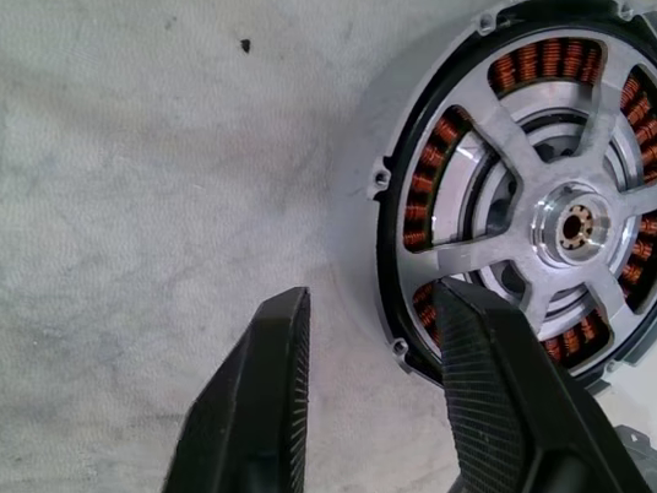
Question: What distance is the spot at pixel (112,32) from the camera at?
Answer: 10.4 cm.

Question: What distance is the spot at pixel (10,315) from the camera at?
Answer: 10.8 cm.

Question: What distance is the spot at pixel (76,90) from the camera at?
Answer: 10.4 cm.

